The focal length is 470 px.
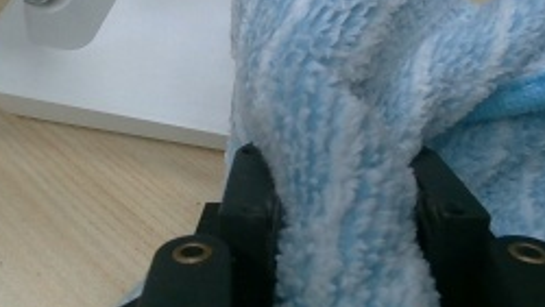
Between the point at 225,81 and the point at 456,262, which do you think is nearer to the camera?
the point at 456,262

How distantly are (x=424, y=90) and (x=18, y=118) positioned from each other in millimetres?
138

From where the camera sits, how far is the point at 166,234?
0.136m

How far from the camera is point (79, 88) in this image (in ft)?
0.501

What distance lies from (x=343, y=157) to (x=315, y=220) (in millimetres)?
11

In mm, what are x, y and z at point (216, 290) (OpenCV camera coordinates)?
(-7, 18, 63)

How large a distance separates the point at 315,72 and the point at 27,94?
11.4 cm

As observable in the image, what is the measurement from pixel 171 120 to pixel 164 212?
0.027 m

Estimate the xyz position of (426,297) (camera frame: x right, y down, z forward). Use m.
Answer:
(0.023, 0.021, 0.070)

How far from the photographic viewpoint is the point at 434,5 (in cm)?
8.3

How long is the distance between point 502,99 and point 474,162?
1.5 centimetres

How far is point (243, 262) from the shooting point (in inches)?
2.89

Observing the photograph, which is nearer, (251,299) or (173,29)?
(251,299)

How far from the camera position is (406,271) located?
71mm

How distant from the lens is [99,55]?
159 millimetres

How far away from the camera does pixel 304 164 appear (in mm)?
76

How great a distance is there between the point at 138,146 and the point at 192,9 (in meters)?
0.052

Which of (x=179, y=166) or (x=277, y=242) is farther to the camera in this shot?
(x=179, y=166)

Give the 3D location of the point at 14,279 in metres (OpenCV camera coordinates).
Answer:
(-0.072, 0.035, 0.134)

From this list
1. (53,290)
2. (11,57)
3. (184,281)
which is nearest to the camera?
(184,281)

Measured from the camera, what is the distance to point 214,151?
0.484 feet

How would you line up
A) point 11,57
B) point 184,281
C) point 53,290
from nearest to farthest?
point 184,281
point 53,290
point 11,57

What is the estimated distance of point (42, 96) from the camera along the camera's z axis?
5.99 inches
